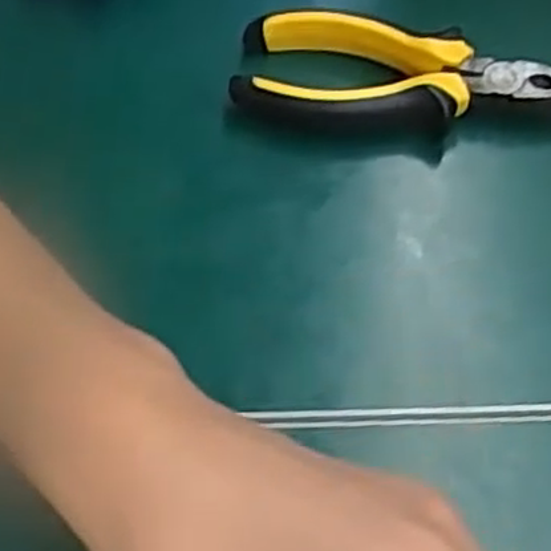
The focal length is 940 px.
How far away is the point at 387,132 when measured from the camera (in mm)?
371

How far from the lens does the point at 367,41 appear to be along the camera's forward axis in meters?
0.378

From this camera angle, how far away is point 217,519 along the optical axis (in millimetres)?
222

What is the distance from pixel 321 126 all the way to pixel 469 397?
11.9cm

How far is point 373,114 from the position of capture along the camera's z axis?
0.366 meters

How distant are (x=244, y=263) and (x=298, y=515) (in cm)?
14.5

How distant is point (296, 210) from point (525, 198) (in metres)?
0.090

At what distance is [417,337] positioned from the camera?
0.333 metres

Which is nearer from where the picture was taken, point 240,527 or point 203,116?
point 240,527

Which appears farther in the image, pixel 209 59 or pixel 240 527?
pixel 209 59

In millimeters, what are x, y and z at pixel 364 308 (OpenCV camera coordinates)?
(32, 12, 338)

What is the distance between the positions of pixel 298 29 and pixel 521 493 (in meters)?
0.199

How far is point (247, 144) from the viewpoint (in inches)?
14.60

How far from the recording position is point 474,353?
1.083 feet

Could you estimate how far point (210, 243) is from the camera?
1.174 ft

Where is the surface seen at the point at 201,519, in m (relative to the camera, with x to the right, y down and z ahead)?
(-0.018, 0.058, 0.223)

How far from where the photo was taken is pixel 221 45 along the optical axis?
392mm

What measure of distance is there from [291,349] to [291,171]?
0.238 feet

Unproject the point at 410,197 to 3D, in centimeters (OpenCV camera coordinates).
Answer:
(5.2, -3.0, 36.5)

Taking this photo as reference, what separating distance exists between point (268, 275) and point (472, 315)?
7.4 centimetres
